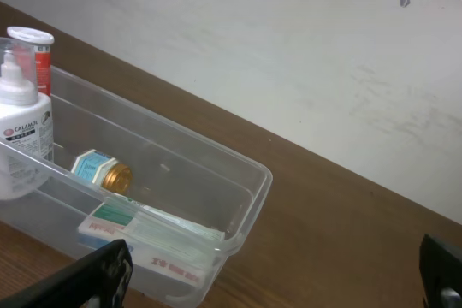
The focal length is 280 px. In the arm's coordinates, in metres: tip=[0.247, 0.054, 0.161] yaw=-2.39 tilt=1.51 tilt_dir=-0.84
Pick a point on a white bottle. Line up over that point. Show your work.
White bottle: pixel (22, 106)
Where the gripper would land: below the image
Gap right in the image ≈ -0.193 m
Gap up in the image ≈ 0.153 m
Image right, in the arm's axes = (cos(yaw), sin(yaw)) = (cos(-2.39), sin(-2.39)) = (-0.731, -0.683)
Image up, in the arm's axes = (-sin(yaw), cos(yaw)) = (0.683, -0.731)
Move = gap right × image right + gap up × image up = -0.193 × (-0.731, -0.683) + 0.153 × (0.683, -0.731) = (0.246, 0.020) m
Target = tip + move = (0.247, 0.054) + (0.246, 0.020) = (0.493, 0.074) m
Distance to move = √(0.246² + 0.020²) = 0.247 m
Lined up to begin with (within 0.02 m)? 0.247 ≥ 0.02, so no
